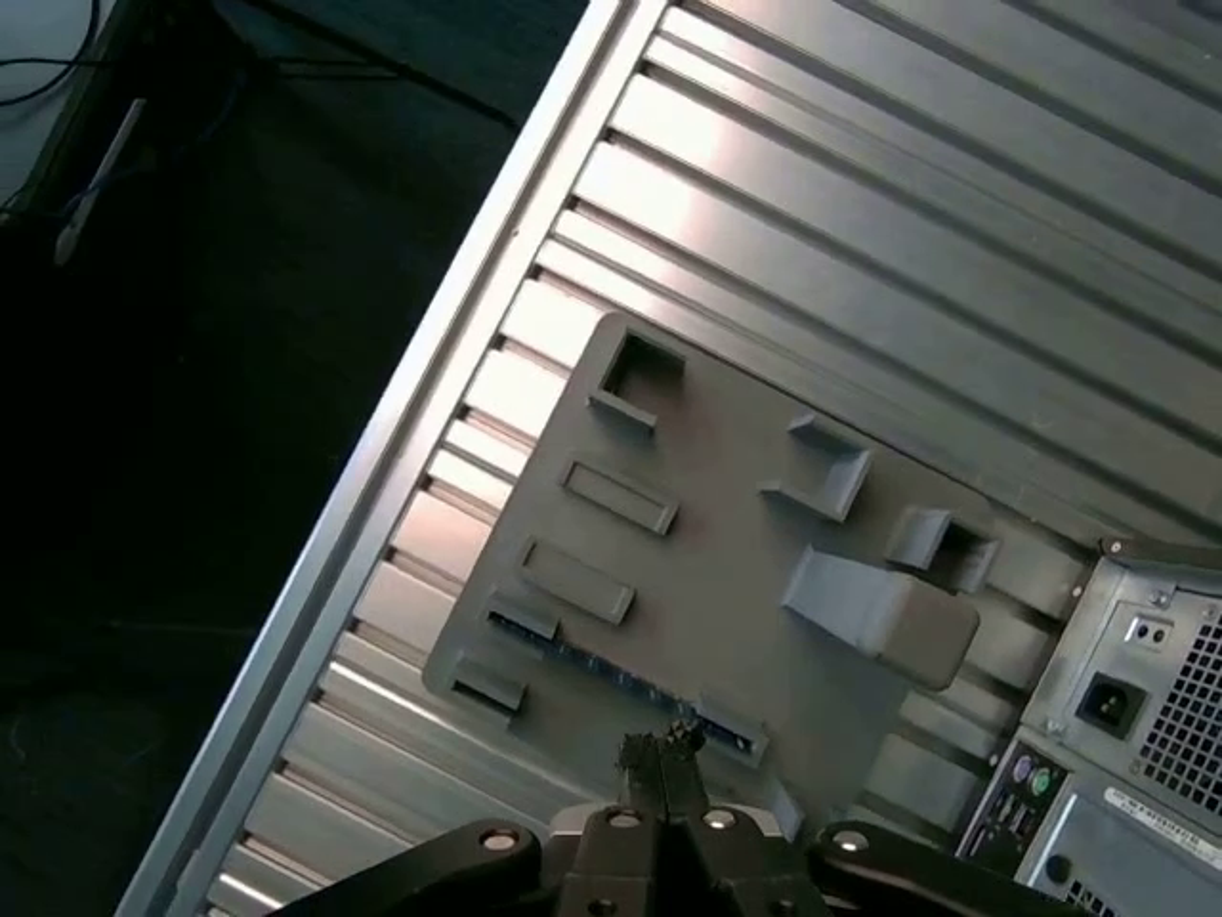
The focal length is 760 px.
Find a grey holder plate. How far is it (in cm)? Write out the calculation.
Location: (617, 610)
Opposite edges: (513, 496), (903, 696)
Size in pixels = √((903 - 513)² + (696 - 496)²) = 438 px
True size ≈ 21.7 cm
Depth = focal length × true size / size in pixels = 760 × 21.7 / 438 = 37.7 cm
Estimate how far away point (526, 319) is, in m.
0.383
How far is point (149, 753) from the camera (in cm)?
117.1
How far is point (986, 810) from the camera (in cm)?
35.8
